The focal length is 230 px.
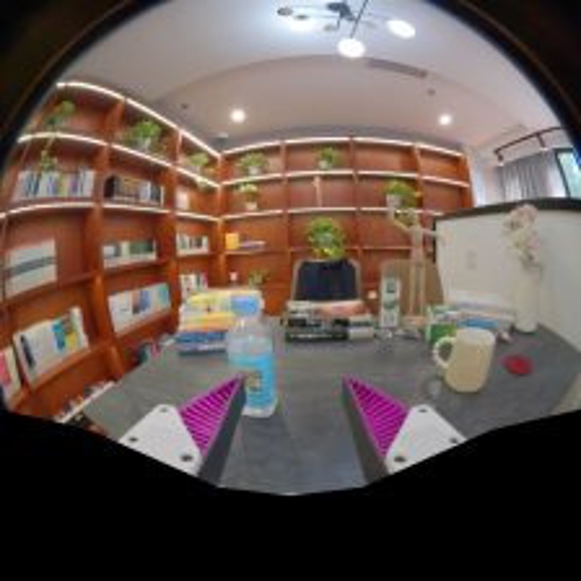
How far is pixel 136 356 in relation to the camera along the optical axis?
4.817 ft

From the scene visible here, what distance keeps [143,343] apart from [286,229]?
6.040 feet

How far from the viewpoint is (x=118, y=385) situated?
301 mm

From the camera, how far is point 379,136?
6.720 ft

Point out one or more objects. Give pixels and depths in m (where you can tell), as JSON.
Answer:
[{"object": "handle", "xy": [439, 354]}, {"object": "clear plastic bottle", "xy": [252, 364]}, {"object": "gray table", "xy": [299, 437], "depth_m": 0.237}, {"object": "black jacket", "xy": [325, 278], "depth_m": 1.190}]

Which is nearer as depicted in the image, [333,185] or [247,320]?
[247,320]

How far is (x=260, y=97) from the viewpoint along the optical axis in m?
1.49

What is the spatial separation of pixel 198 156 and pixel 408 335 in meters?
2.50

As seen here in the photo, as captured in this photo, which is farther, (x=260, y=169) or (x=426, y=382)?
(x=260, y=169)

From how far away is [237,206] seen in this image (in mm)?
2600

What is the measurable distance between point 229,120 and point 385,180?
188.5cm

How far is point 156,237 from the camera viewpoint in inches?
69.60

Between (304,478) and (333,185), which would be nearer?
(304,478)

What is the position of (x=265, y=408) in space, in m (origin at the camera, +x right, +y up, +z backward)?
(-0.035, -0.158, -0.271)

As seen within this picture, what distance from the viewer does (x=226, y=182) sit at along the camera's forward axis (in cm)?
241.5

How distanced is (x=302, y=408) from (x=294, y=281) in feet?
3.17

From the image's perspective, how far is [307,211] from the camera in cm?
239.3

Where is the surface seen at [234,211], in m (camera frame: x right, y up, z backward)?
(-0.705, 0.959, -2.619)
